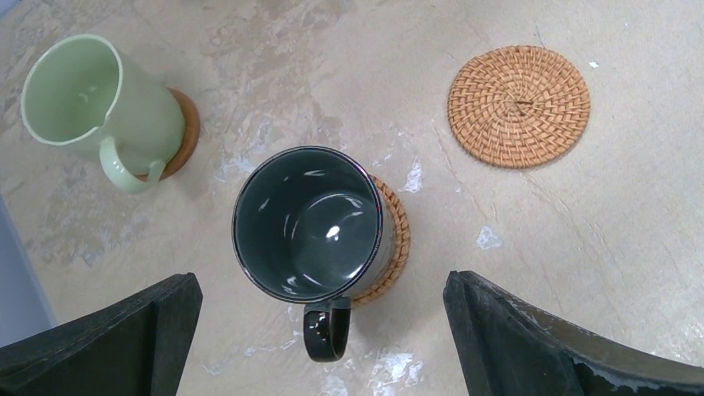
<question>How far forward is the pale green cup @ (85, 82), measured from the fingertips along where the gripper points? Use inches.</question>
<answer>roughly 9.0 inches</answer>
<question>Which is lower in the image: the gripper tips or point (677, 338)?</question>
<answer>point (677, 338)</answer>
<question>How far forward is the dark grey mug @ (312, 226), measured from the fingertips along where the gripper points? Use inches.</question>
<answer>roughly 5.1 inches</answer>
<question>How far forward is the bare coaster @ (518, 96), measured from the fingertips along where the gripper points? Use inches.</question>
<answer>roughly 7.7 inches</answer>
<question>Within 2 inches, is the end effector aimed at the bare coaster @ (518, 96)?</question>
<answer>no</answer>
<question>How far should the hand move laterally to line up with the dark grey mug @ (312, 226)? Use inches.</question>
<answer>left 0.7 inches</answer>
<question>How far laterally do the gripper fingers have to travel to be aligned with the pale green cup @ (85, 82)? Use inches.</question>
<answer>left 8.0 inches</answer>
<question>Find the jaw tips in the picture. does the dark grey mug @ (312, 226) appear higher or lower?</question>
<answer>higher</answer>
